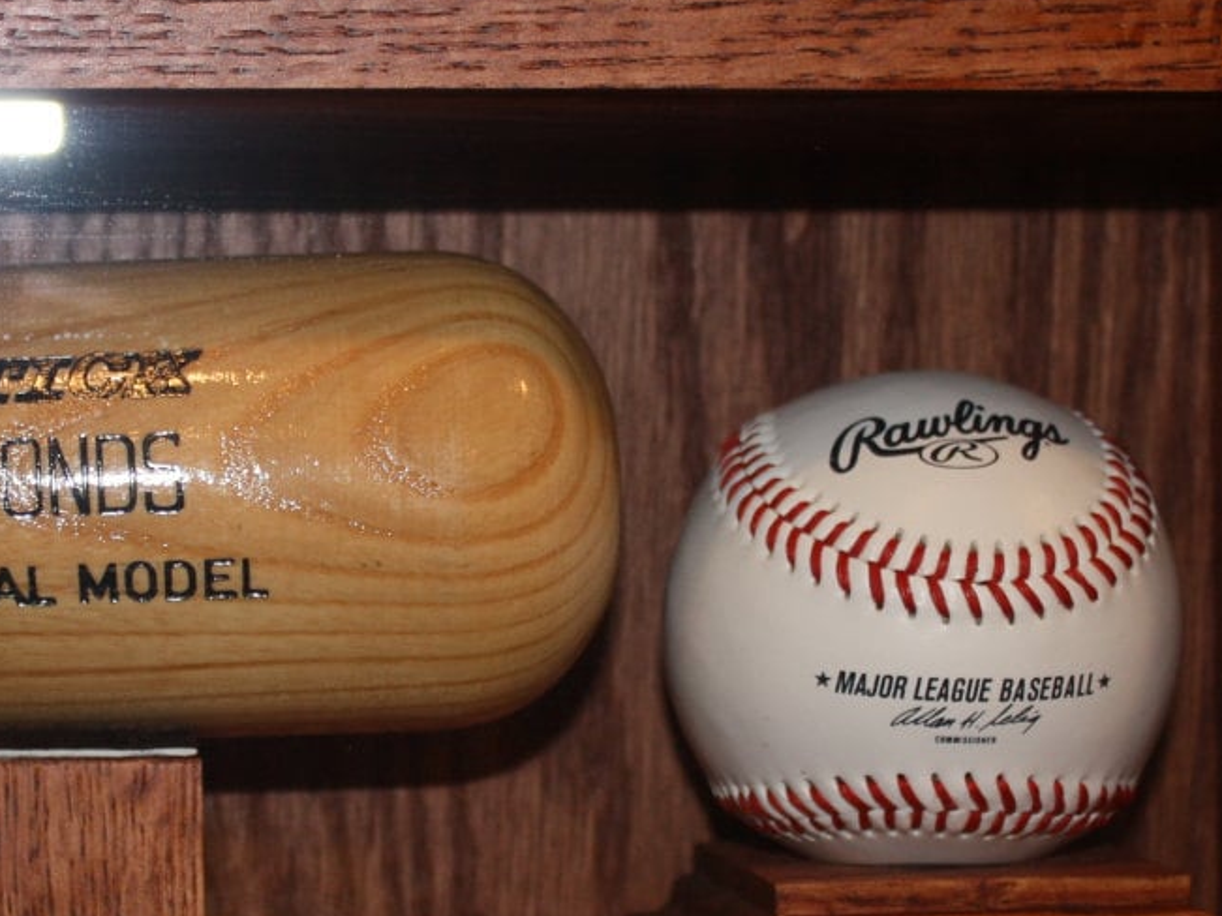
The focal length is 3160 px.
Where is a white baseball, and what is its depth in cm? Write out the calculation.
Location: (920, 622)
Edges: (672, 610), (1174, 633)
Span in pixels = √((1174 − 672)² + (633 − 610)²) = 503 px
Physical span ≈ 7.4 cm
Distance from the camera = focal length × physical span / span in pixels = 3160 × 7.4 / 503 = 46.5 cm
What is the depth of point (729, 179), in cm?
53.1
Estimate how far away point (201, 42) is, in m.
0.422
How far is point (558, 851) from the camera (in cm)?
53.3
